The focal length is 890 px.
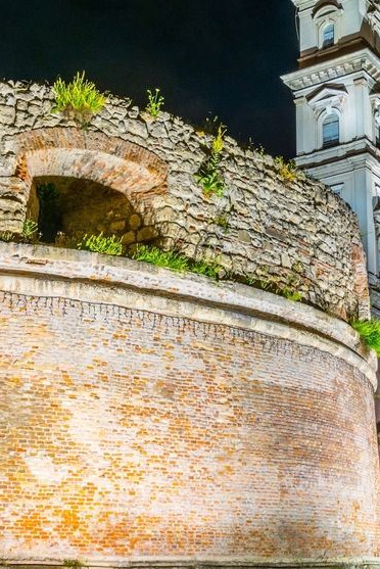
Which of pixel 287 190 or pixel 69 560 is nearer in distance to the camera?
pixel 69 560

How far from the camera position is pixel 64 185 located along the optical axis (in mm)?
12991

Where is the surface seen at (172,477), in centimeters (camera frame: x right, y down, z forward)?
(-20, 223, 1037)

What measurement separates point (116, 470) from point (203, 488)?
1.17 metres

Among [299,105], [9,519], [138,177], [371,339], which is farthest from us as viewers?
[299,105]

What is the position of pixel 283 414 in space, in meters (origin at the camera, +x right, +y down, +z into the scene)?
(1.23, 1.70, 11.69)

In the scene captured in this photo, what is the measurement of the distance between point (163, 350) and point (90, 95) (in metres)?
3.27

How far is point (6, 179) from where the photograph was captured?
10.5m

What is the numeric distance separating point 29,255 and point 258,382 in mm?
3451

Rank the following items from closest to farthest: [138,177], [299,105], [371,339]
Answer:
[138,177], [371,339], [299,105]

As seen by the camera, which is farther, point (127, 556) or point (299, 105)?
point (299, 105)

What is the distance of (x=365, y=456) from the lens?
13.5m

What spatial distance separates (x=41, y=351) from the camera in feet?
32.7

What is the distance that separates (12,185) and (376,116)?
44.6 metres

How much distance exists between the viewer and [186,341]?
10937mm

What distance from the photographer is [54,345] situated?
395 inches

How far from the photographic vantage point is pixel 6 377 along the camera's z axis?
9780 mm

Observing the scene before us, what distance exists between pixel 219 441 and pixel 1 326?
2.98 m

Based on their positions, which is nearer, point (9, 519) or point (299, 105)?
point (9, 519)

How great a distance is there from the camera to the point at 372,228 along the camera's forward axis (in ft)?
163

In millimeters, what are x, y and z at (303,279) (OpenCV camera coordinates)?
(1654, -75, 12837)

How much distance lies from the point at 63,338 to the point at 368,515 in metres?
5.76

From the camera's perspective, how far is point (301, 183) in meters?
13.3
